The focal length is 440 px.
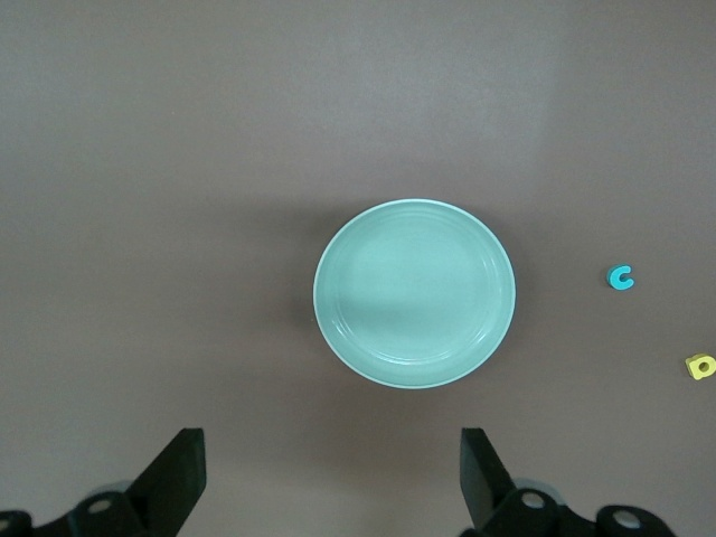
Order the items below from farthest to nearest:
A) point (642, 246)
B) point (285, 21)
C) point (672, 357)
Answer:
point (672, 357) > point (642, 246) > point (285, 21)

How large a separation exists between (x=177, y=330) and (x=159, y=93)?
0.808 ft

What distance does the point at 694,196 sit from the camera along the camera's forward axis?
40.8 centimetres

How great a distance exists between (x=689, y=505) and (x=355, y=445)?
39.6 centimetres

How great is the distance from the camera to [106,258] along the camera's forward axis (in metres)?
0.462

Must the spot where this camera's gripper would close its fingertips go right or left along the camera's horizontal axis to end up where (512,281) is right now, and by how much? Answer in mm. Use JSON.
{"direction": "right", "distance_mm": 155}

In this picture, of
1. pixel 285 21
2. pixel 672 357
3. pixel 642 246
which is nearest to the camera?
pixel 285 21

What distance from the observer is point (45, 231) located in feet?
1.501

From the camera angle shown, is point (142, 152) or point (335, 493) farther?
point (335, 493)

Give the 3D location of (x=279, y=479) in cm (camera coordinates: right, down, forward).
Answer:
(-10.1, 25.2, 52.8)

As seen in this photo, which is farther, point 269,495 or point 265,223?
point 269,495

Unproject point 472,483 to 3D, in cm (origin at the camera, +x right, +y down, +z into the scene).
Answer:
(3.4, 6.5, 13.4)

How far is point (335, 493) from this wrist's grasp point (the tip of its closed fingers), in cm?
42.1

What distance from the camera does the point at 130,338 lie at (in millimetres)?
487

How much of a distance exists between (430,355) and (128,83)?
1.325 ft

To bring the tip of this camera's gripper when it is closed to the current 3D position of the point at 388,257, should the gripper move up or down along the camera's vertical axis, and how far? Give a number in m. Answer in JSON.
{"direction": "up", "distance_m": 0.078}

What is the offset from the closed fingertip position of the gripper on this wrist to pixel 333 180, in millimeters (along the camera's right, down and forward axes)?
(-17, -153, 261)

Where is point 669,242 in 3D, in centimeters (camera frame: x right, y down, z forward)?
(30.2, -3.1, 42.1)

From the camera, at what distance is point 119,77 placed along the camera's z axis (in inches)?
16.15

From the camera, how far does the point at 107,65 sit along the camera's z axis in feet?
1.337

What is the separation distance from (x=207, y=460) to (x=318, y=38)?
485 mm

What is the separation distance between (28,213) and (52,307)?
105 mm

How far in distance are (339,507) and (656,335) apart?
0.413 meters

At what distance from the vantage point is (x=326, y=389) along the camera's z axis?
490 millimetres

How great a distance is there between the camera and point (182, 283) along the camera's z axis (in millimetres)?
464

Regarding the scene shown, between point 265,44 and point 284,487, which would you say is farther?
point 284,487

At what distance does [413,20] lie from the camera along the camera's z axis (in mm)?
382
